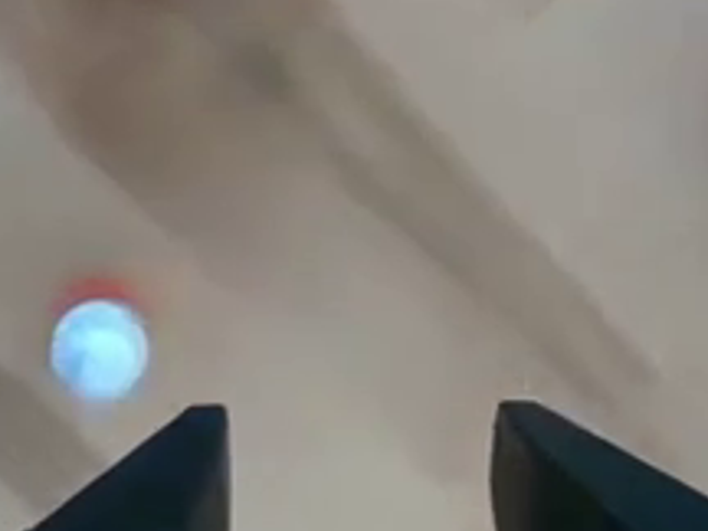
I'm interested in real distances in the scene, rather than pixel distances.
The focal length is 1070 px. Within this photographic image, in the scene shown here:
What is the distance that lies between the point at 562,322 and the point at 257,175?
7.9cm

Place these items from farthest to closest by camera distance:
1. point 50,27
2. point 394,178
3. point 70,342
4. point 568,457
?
point 394,178, point 50,27, point 70,342, point 568,457

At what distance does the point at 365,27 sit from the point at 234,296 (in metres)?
0.065

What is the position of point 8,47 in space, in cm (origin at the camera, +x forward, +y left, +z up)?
(21.7, 7.2, 4.5)

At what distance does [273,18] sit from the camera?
22.9 centimetres

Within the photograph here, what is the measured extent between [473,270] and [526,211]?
0.018 m

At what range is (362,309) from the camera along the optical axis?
0.791 ft

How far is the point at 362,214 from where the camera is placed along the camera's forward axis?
0.238 m

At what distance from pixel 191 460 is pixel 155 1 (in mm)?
154

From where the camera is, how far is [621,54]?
0.247 metres

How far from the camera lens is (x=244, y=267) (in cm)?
23.4

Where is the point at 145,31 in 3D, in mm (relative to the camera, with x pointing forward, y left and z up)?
(223, 44, 49)

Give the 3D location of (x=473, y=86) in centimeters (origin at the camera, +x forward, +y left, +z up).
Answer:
(24.0, -2.6, 4.0)

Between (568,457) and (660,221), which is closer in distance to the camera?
(568,457)

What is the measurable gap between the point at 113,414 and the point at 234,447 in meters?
0.028

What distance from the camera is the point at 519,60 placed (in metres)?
0.242

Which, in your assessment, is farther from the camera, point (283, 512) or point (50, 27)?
point (283, 512)

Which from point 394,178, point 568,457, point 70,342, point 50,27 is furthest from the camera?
point 394,178

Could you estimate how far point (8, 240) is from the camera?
22.2 centimetres

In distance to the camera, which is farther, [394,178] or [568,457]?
[394,178]

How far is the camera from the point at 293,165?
23.4 centimetres

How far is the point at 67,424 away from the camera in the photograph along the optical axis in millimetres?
229

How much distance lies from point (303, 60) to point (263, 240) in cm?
4.0
